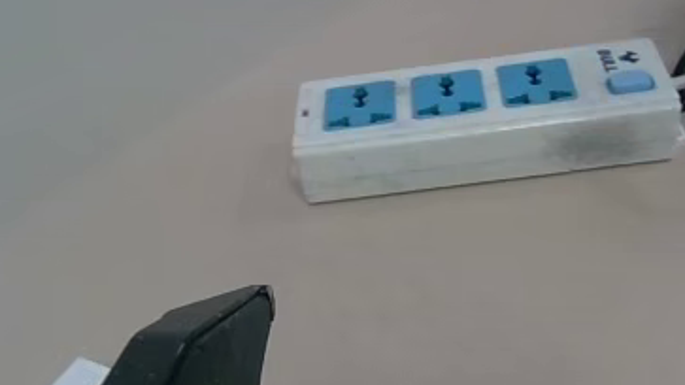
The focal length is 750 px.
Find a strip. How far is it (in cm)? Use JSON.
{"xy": [484, 138], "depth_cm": 32.6}
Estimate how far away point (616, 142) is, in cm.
33.2
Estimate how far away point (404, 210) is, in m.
0.342
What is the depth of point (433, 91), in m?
0.339
